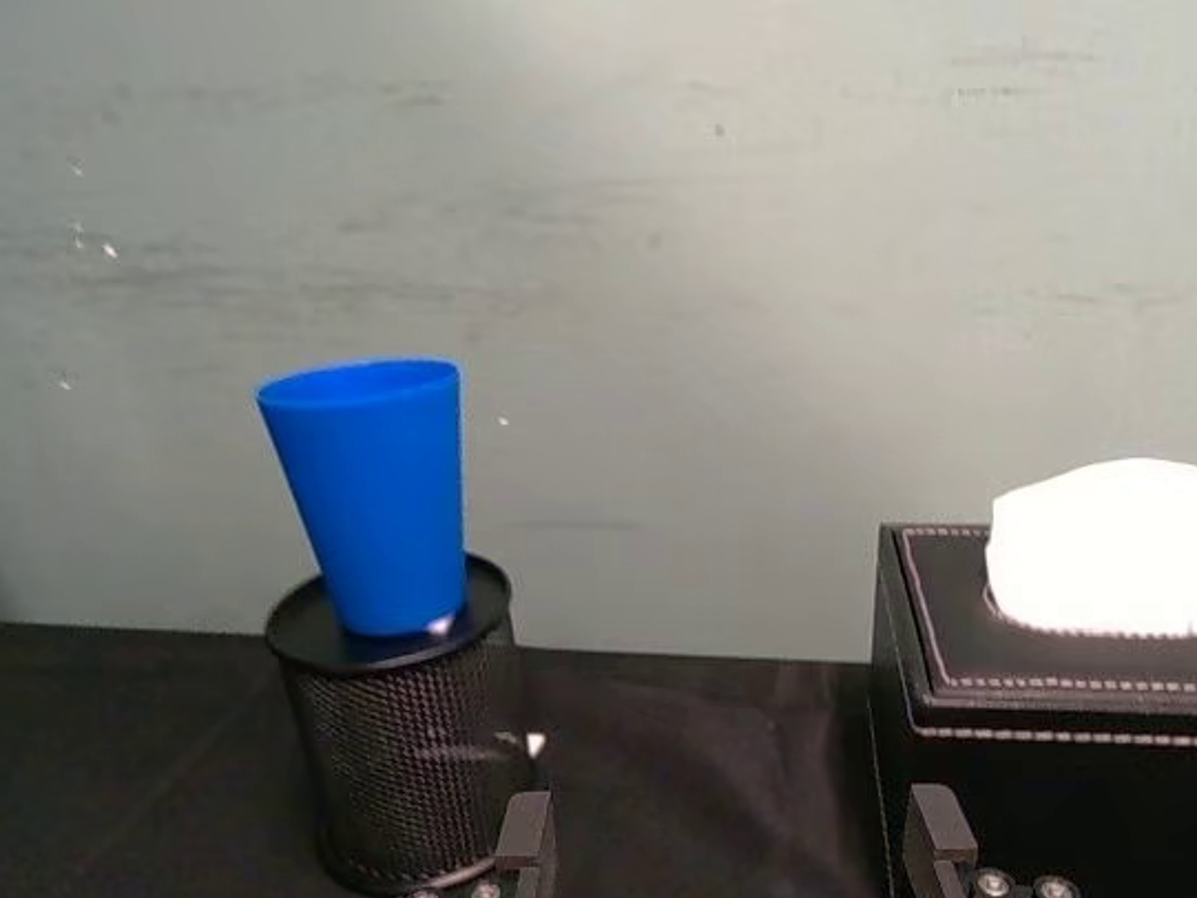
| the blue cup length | 96 mm |
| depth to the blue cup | 264 mm |
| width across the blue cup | 51 mm |
